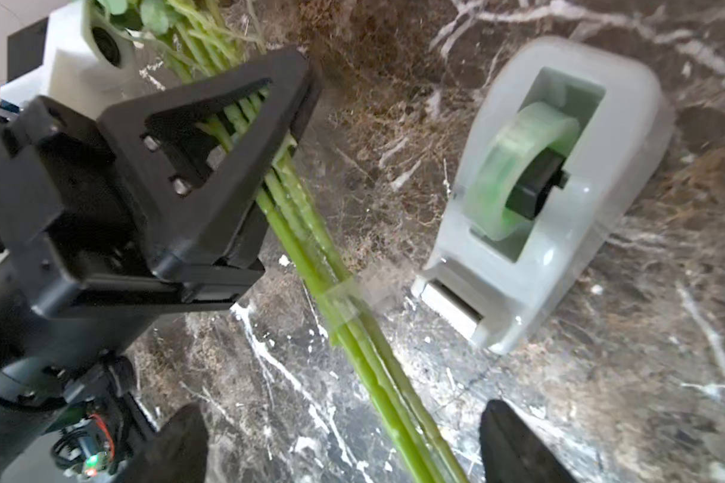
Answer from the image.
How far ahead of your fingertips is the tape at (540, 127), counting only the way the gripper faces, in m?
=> 0.069
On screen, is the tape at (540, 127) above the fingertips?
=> yes
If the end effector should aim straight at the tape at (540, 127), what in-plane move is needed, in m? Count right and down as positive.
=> [0.066, -0.047]
